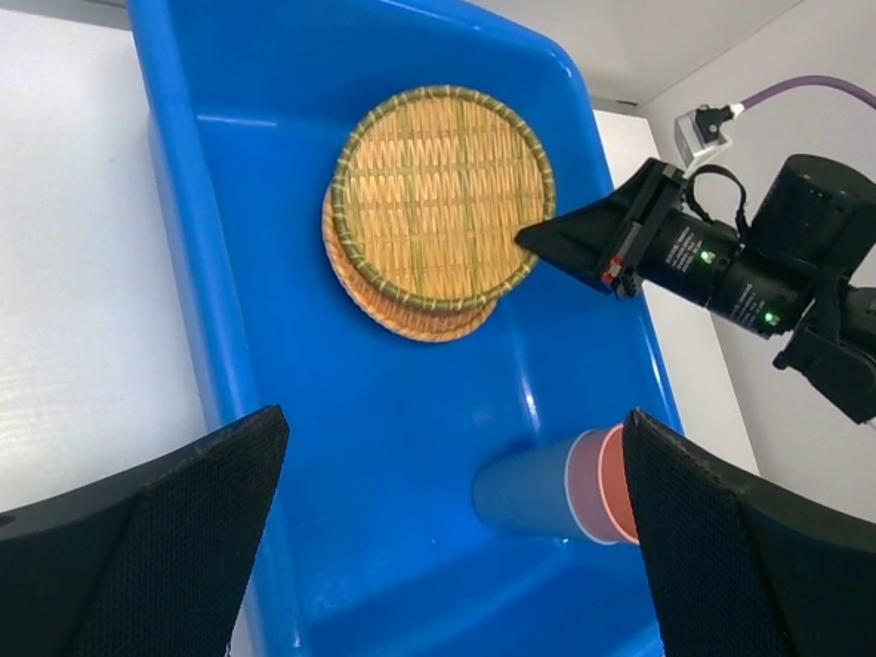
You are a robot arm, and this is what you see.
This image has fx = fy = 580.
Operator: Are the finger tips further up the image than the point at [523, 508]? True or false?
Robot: True.
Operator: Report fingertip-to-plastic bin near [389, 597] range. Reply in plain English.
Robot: Estimated at 13.9 in.
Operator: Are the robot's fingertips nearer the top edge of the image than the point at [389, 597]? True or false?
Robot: True.
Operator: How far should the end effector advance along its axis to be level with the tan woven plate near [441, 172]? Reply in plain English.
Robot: Looks like 13.0 in.
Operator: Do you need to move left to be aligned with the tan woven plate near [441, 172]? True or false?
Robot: True
